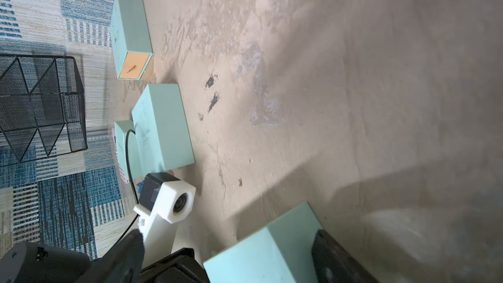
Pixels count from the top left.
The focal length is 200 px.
The box at pixel (131,45) has a depth from the camera of 0.278 metres.
Depth aside, aligning with the box at pixel (131,45) needs a move of 0.138 metres to the left and 0.063 metres up.
